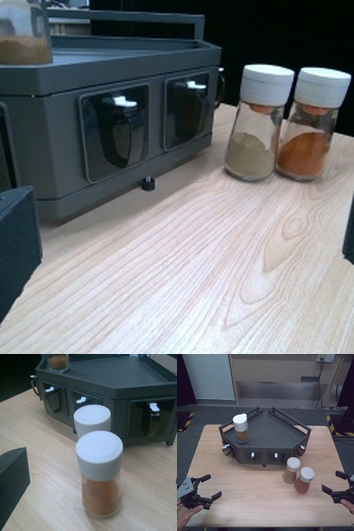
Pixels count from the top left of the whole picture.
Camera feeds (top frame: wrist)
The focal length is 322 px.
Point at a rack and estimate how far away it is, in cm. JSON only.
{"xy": [45, 81], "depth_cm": 25.6}
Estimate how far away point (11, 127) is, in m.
0.27
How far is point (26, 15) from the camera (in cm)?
25.9
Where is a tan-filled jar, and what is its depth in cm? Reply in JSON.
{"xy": [257, 123], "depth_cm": 41.2}
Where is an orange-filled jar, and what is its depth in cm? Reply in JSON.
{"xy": [312, 124], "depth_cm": 42.4}
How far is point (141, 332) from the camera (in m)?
0.22
